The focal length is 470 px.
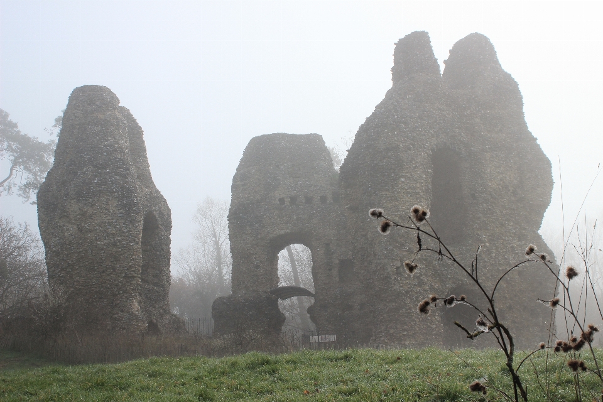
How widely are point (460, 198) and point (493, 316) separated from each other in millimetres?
15582

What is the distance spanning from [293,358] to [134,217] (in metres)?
9.18

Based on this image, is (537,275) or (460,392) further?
(537,275)

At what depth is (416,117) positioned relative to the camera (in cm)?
1777

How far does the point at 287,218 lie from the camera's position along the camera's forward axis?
20.9 meters

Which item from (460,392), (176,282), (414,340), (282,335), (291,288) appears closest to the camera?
(460,392)

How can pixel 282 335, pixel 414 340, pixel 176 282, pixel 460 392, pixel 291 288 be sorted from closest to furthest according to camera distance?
pixel 460 392, pixel 414 340, pixel 282 335, pixel 291 288, pixel 176 282

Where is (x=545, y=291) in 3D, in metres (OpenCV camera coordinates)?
(8.52, 3.15, 16.45)

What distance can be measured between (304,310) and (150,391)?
29.7 m

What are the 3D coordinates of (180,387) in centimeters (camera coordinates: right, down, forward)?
(-204, 315, 794)

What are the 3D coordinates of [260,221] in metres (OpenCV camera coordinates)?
(-1.81, 0.91, 21.11)

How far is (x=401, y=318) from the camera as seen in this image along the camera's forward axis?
1485cm

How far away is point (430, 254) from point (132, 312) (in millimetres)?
9946

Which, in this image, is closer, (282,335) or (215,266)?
(282,335)

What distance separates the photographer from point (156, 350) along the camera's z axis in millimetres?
12938

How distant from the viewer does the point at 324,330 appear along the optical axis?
18703mm

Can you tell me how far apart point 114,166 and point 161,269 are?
14.6 ft

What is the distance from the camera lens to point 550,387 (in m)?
6.20

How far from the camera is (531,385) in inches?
256

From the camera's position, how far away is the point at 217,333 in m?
18.1

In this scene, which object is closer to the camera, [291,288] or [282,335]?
[282,335]

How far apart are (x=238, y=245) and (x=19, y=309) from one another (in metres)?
8.66

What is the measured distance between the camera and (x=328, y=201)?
68.8 feet
